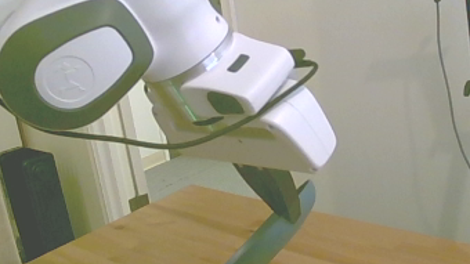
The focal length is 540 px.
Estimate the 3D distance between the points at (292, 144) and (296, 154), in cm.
1.7
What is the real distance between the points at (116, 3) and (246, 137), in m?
0.164
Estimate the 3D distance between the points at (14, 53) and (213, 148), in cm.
21.5
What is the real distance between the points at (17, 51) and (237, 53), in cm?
16.6
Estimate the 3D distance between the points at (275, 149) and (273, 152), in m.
0.007
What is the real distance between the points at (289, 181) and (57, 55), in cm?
26.6
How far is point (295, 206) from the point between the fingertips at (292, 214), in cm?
1.8
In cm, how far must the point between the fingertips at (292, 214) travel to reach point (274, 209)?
2.4
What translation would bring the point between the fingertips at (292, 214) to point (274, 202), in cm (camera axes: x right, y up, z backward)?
-1.9, 1.7, 2.3
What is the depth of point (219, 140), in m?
0.514
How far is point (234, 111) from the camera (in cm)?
43.1
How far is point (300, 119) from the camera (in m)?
0.435
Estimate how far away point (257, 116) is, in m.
0.430
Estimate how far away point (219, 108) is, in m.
0.438
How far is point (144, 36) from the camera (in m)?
0.396
